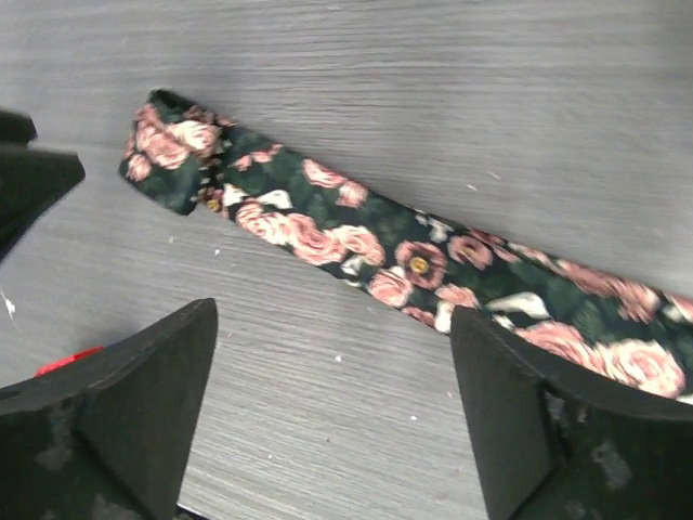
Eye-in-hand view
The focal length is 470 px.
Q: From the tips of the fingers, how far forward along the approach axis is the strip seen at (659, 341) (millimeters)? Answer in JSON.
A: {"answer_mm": 13}
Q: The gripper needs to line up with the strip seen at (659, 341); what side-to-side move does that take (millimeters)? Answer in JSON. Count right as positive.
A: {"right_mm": 133}
